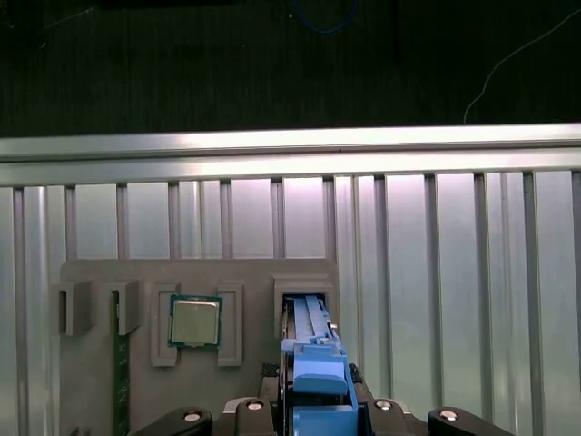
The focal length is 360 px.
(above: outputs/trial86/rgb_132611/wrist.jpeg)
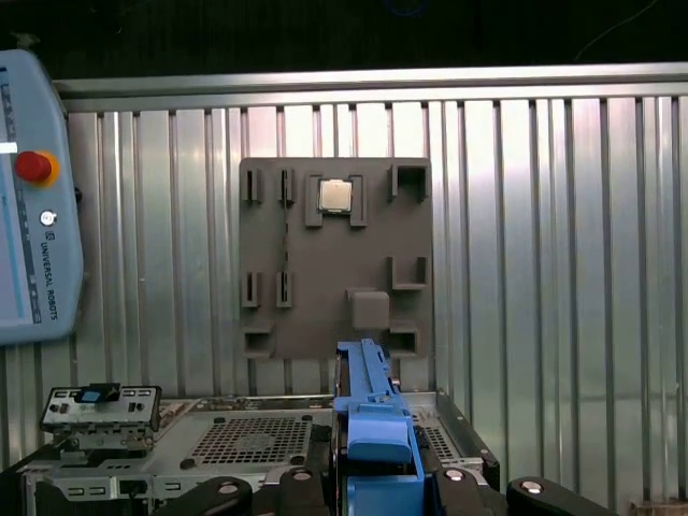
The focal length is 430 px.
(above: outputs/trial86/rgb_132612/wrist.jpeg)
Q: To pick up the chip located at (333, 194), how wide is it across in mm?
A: about 33 mm
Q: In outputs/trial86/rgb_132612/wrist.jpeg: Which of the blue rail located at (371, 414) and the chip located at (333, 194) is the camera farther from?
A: the chip
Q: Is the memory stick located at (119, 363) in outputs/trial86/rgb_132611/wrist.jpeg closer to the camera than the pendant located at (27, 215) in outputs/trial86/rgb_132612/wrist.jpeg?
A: yep
